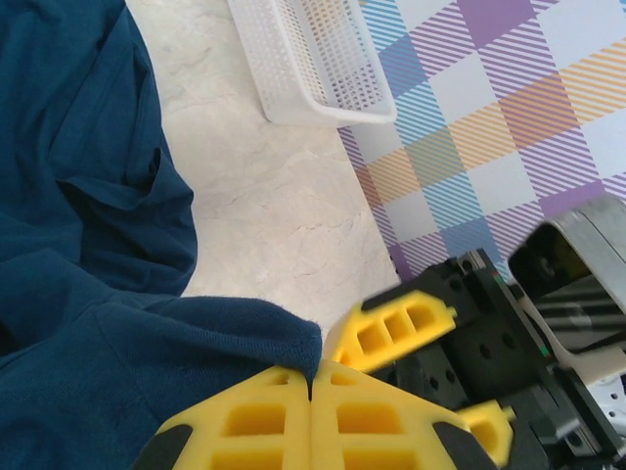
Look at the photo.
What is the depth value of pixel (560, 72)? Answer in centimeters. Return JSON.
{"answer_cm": 56.4}
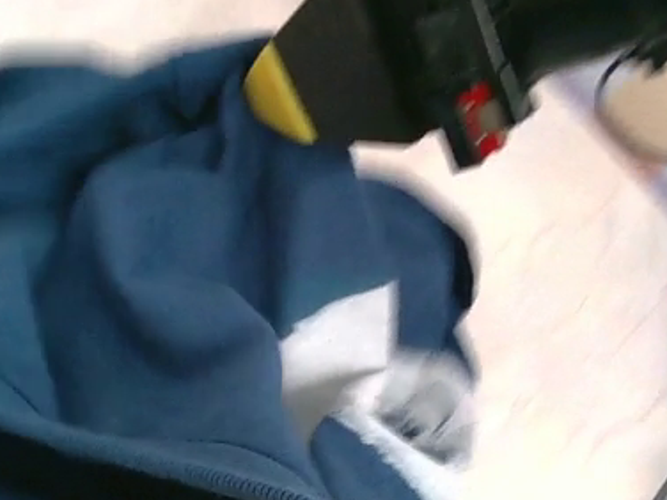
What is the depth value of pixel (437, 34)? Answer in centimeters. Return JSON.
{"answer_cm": 18.3}
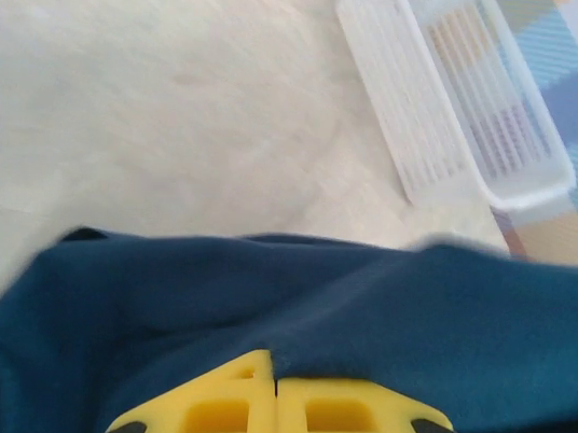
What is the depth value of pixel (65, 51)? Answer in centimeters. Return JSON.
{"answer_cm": 30.2}
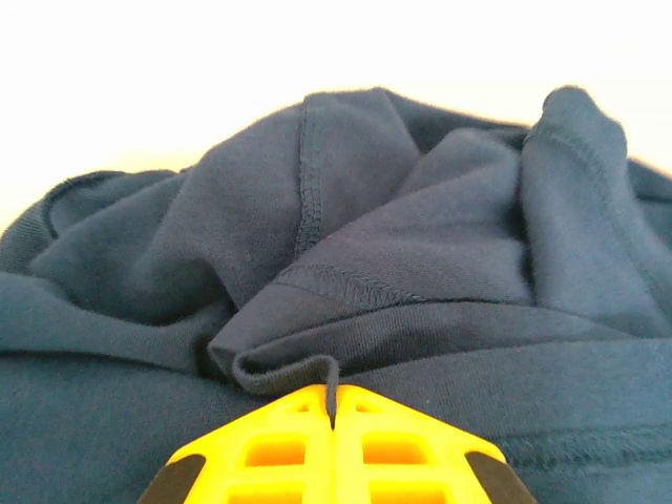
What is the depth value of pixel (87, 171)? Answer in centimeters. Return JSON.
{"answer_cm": 13.3}
